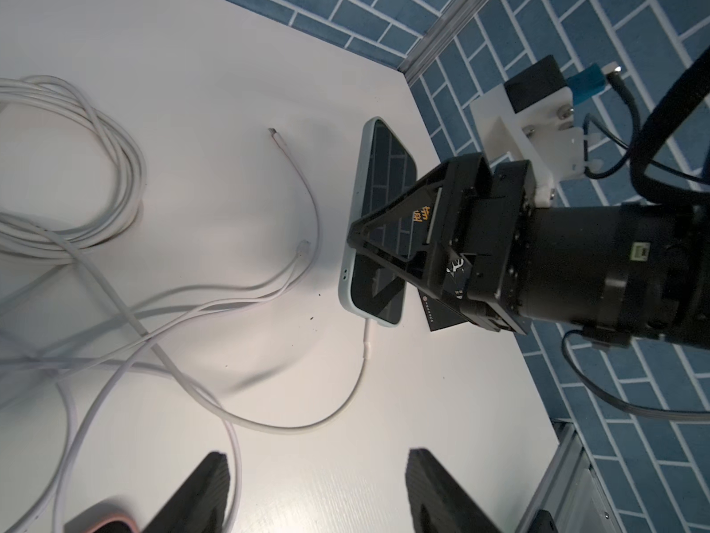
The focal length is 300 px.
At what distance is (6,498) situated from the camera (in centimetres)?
13.0

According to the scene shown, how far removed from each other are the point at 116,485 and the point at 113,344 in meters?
0.080

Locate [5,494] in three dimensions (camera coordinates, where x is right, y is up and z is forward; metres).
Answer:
(-0.182, -0.111, 0.130)

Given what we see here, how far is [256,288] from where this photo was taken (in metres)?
0.260

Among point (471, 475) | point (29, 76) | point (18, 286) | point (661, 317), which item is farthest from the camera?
point (471, 475)

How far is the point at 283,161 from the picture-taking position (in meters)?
0.333

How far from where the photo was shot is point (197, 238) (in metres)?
0.239

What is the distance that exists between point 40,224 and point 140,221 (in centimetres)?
5.7

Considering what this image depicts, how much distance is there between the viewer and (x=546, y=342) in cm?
59.7

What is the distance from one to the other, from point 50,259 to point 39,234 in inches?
0.63

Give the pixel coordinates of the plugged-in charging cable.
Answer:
[368,341]

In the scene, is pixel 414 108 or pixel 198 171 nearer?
pixel 198 171

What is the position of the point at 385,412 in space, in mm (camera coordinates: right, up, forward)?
(30, -143, 312)

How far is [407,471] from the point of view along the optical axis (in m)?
0.096

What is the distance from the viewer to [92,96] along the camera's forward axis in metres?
0.221

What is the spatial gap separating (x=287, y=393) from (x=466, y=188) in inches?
8.01

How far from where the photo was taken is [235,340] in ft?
0.765

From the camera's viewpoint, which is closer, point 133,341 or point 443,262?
point 443,262
